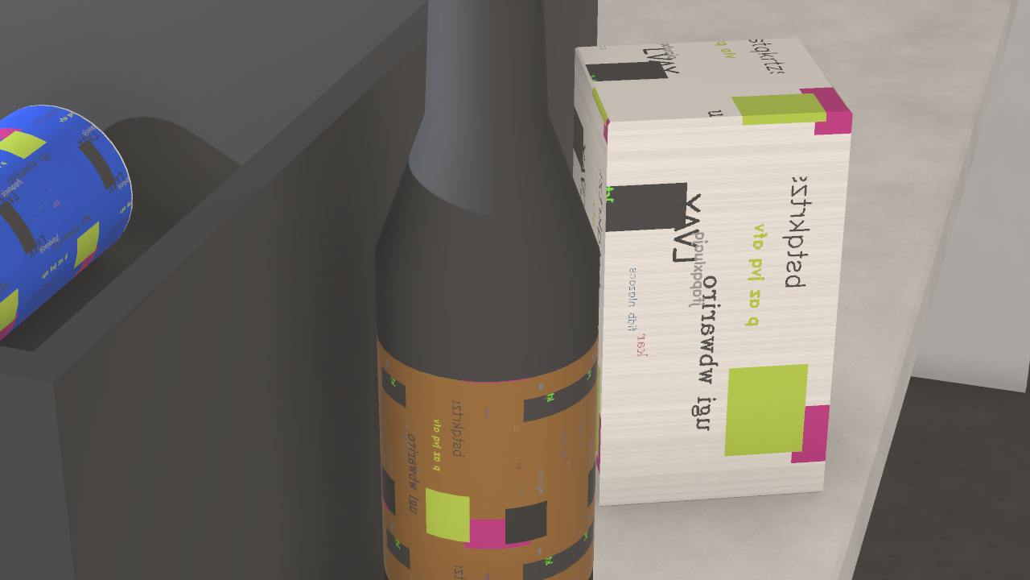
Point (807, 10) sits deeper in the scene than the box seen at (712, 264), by 48.3cm.
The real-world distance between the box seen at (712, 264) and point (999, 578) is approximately 134.5cm.
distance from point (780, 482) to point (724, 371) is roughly 4.8cm
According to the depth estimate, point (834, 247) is 67.0cm from the camera.
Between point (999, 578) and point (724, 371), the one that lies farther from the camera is point (999, 578).
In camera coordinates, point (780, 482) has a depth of 70.8cm.
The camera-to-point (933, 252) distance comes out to 88.2cm.
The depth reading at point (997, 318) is 220.9cm.
